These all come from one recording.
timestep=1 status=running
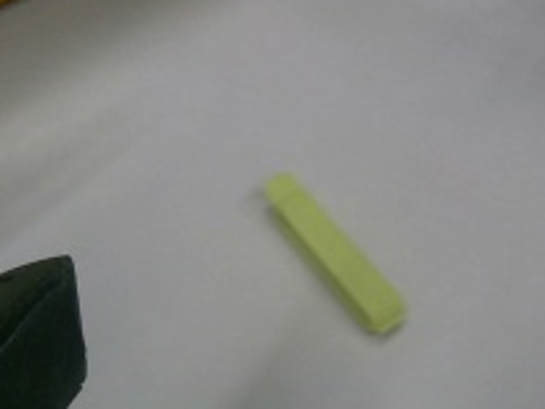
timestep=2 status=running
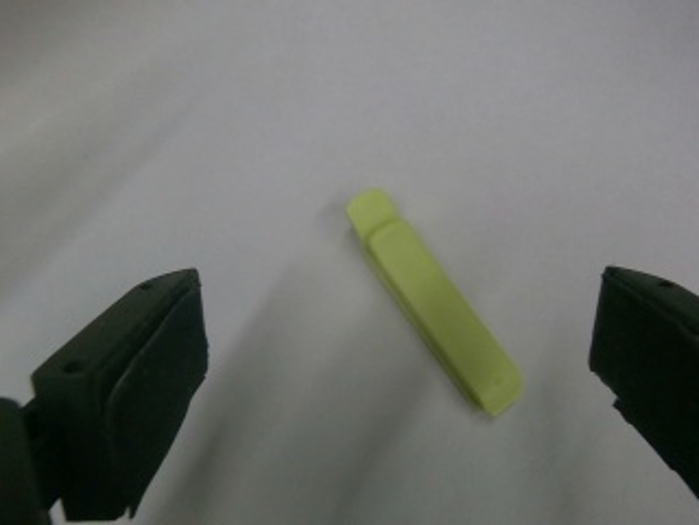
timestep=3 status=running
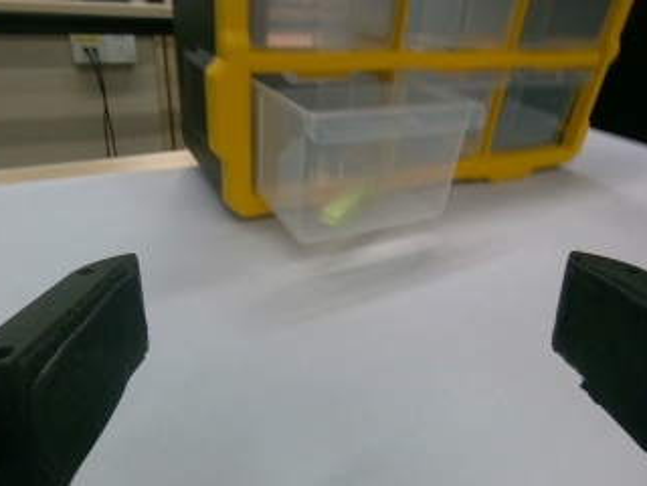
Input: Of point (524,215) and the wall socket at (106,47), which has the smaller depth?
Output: Point (524,215)
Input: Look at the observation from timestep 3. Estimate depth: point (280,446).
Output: About 176 millimeters
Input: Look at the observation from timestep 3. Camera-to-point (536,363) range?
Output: About 230 millimeters
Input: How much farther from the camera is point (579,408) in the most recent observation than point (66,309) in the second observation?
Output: 84 millimeters
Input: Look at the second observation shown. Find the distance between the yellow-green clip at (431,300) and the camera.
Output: About 125 millimeters
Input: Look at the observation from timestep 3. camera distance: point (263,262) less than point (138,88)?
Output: Yes
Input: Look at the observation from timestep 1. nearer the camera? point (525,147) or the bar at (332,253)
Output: The bar at (332,253)
